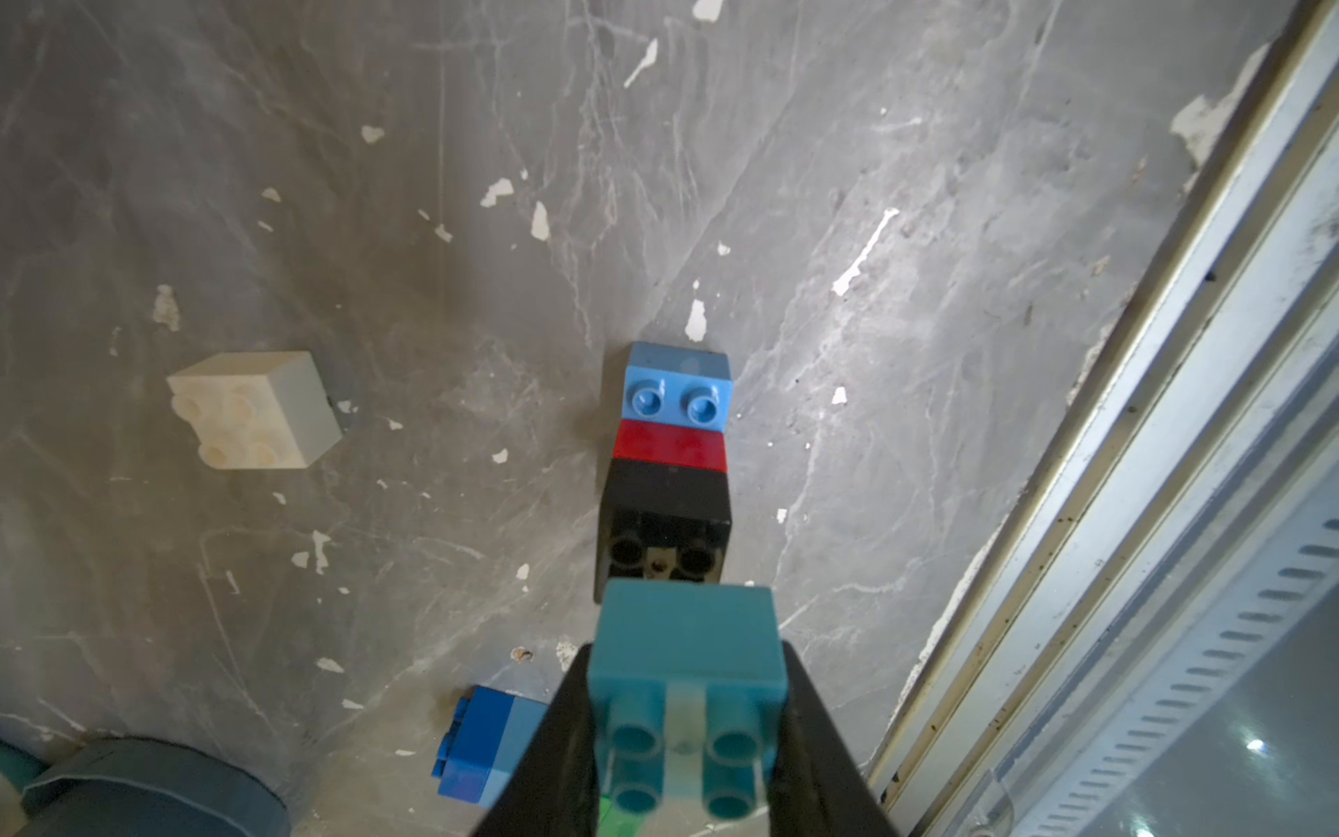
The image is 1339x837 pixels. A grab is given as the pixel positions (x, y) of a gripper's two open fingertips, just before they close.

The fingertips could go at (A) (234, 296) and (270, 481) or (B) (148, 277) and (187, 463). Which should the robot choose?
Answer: A

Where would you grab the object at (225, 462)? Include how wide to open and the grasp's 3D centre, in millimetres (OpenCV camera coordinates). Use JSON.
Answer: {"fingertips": [[242, 311], [312, 477]], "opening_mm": 58, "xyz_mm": [-133, -1, 158]}

